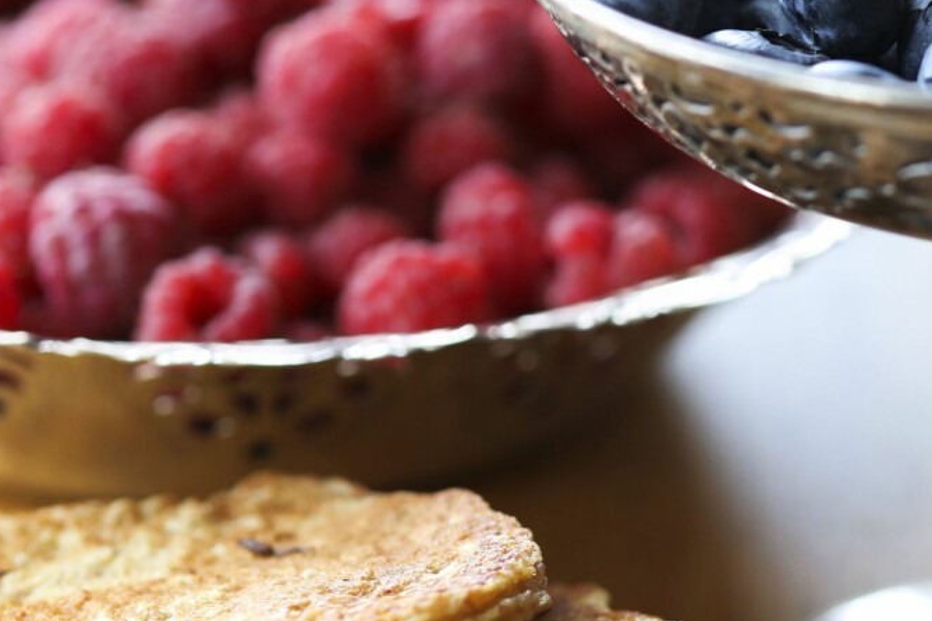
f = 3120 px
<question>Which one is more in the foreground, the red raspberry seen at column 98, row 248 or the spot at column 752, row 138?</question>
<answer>Of the red raspberry seen at column 98, row 248 and the spot at column 752, row 138, the lower depth value goes to the spot at column 752, row 138.</answer>
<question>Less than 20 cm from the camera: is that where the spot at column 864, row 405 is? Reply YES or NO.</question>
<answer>NO.</answer>
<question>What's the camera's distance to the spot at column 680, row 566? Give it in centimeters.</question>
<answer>From the viewpoint of this photo, the spot at column 680, row 566 is 40.1 cm away.</answer>
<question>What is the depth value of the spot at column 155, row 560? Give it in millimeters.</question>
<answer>The spot at column 155, row 560 is at a depth of 347 mm.</answer>
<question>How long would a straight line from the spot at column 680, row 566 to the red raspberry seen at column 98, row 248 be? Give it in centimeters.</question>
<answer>Measured point to point, the spot at column 680, row 566 and the red raspberry seen at column 98, row 248 are 8.4 cm apart.</answer>
